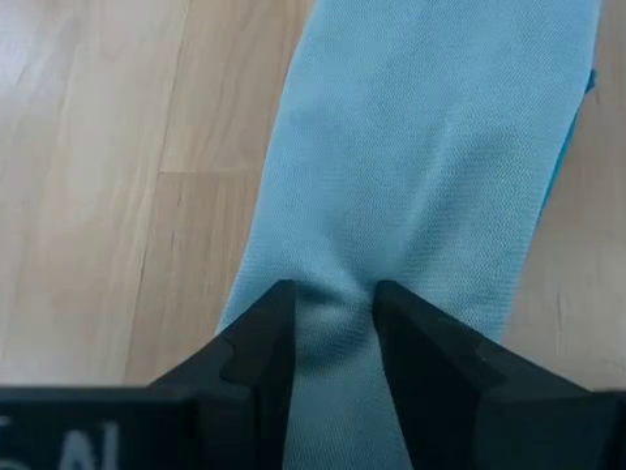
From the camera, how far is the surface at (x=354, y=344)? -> 110 mm
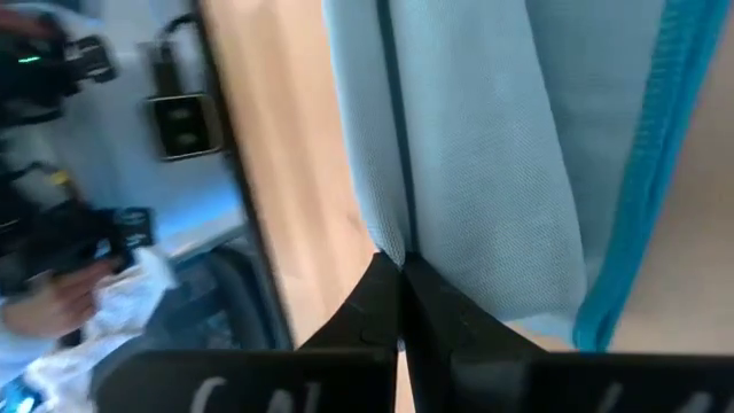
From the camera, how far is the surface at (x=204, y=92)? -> 271 mm
